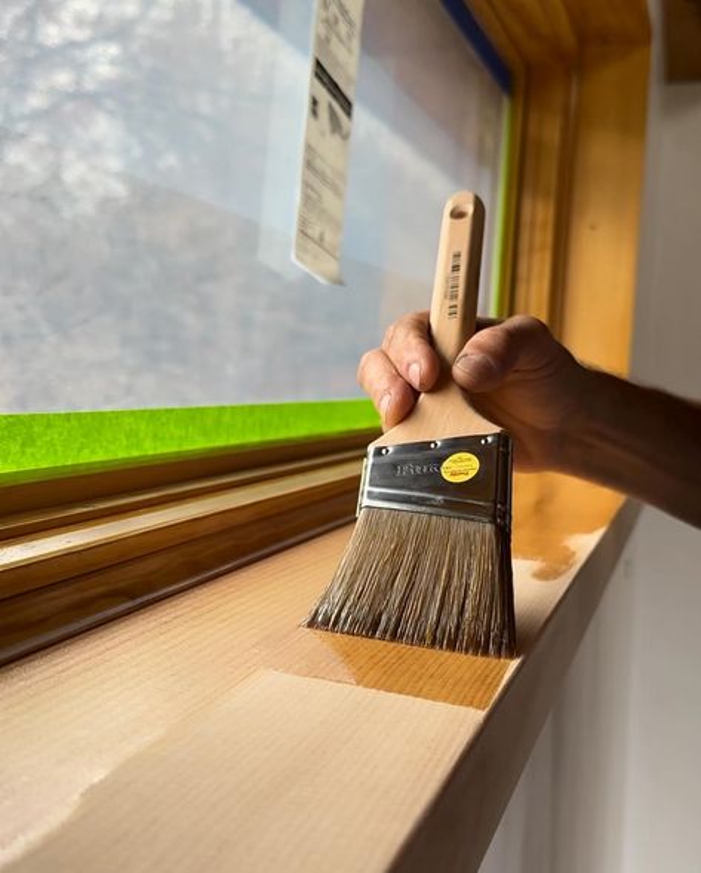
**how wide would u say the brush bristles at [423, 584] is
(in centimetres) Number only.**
8.8

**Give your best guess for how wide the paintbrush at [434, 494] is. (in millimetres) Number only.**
74

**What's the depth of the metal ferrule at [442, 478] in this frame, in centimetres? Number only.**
72.4

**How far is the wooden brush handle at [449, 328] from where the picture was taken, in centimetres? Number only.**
77.3

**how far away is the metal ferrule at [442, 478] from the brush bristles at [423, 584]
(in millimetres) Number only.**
54

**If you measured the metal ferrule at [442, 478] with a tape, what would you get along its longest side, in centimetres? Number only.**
7.4

